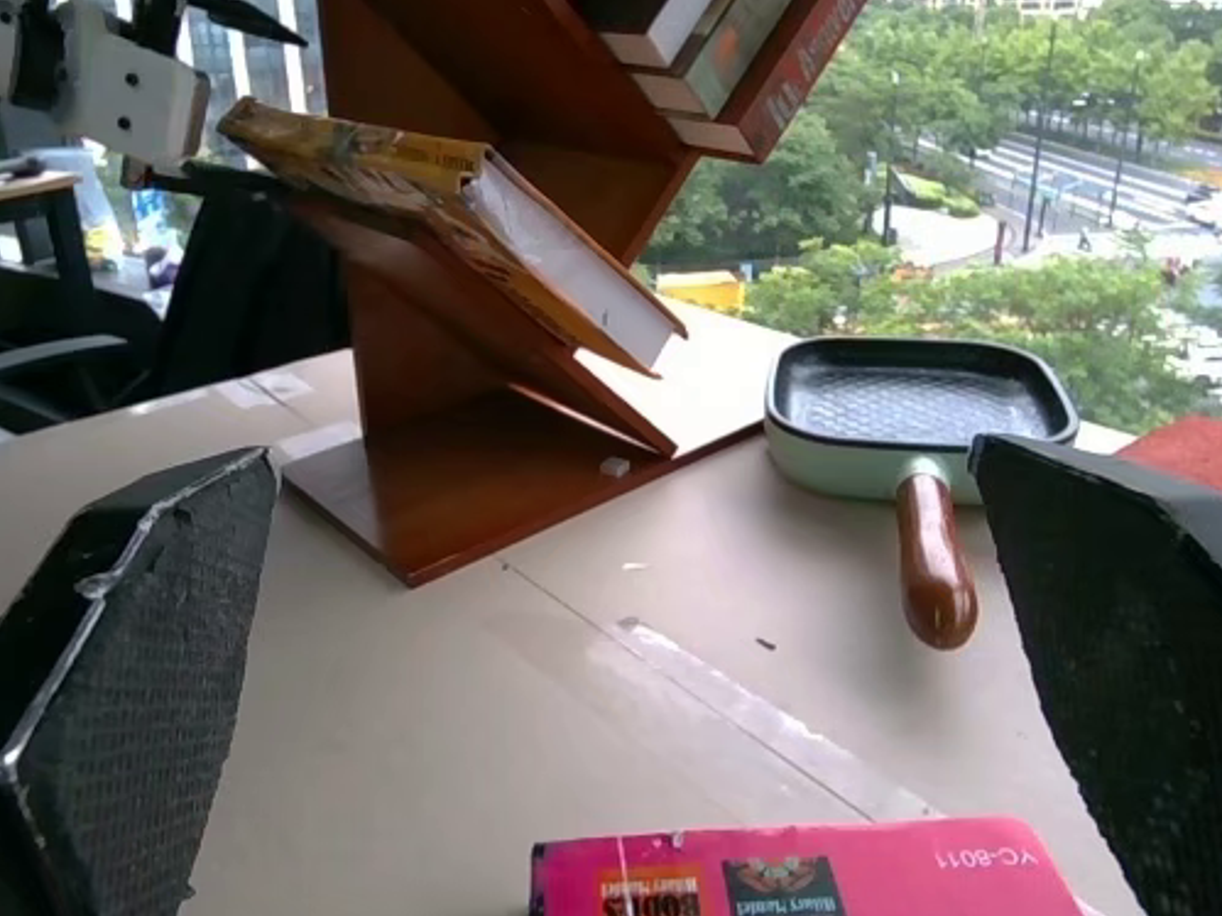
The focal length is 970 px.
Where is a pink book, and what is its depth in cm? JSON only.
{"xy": [926, 887], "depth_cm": 24.8}
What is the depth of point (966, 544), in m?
0.454
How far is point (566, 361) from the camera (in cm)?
52.9
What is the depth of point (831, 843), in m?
0.261
